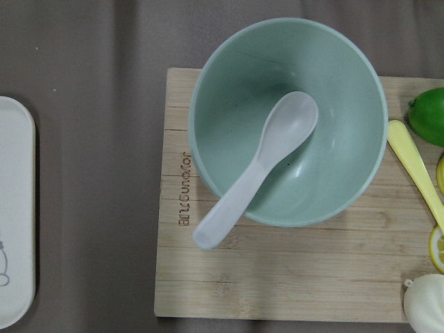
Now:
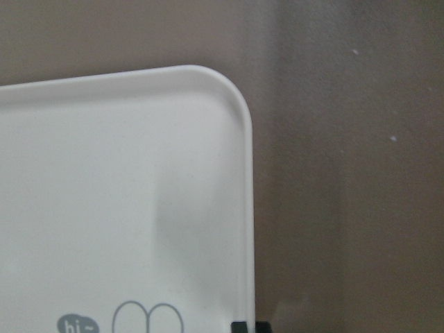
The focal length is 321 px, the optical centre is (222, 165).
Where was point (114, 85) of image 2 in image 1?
out of view
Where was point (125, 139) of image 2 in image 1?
out of view
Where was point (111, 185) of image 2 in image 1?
out of view
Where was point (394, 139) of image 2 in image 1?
[57, 90]
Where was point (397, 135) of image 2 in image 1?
[58, 88]
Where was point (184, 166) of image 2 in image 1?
out of view
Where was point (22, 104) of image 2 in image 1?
out of view
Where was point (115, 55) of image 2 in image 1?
out of view
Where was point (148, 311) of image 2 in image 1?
out of view
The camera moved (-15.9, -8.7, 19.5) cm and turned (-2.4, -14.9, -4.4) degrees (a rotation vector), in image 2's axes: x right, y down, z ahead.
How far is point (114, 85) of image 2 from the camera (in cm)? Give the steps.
Match in image 1: out of view, so can't triangulate
Depth ≈ 18.6 cm
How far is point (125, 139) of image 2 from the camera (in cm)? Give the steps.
Match in image 1: out of view, so can't triangulate
Depth ≈ 18.6 cm
